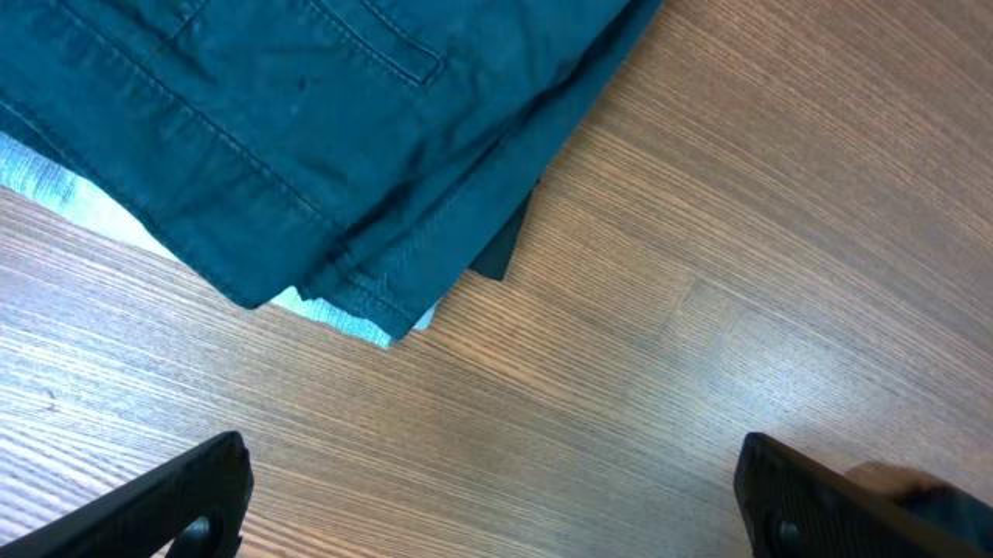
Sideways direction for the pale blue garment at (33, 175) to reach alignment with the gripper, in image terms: right.
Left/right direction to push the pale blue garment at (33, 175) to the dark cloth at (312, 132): right.
